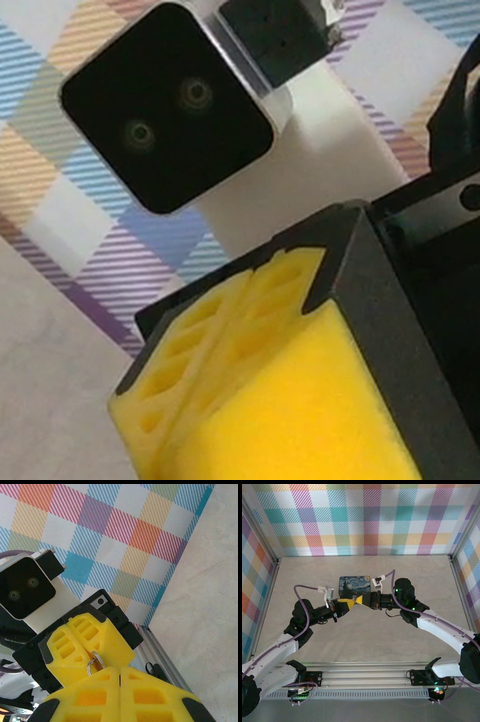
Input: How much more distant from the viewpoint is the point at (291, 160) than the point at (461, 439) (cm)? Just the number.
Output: 4.8
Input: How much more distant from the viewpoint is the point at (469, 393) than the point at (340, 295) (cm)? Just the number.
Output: 3.8
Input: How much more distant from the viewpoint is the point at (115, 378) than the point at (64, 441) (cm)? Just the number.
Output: 13.0
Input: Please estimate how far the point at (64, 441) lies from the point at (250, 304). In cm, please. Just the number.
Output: 47.3
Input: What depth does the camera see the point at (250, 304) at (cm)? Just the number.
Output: 13.8
